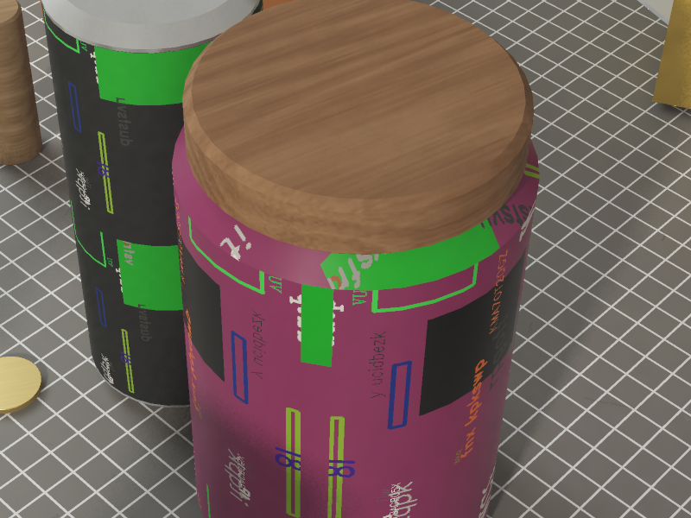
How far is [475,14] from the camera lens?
1.884 ft

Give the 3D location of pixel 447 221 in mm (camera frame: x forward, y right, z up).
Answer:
(294, 20, 8)

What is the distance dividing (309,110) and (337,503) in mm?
98

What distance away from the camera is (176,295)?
39.0cm

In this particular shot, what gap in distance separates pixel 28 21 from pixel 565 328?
0.246 m

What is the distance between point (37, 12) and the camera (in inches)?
22.36

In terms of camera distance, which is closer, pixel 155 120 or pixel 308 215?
pixel 308 215

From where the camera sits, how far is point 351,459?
334mm

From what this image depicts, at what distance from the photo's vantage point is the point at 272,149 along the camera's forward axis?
29.6 cm

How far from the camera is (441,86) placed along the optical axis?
12.30 inches

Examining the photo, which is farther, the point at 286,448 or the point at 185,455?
the point at 185,455

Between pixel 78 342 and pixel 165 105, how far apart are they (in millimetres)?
122

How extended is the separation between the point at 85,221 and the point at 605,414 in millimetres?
161

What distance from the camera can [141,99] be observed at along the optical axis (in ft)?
1.130

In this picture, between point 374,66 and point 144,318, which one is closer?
point 374,66

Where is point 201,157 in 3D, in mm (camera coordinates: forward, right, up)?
(300, -29, 21)

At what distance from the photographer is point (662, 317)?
45.8cm

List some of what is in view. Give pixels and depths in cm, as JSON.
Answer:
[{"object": "jar", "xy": [351, 259], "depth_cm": 29.6}]
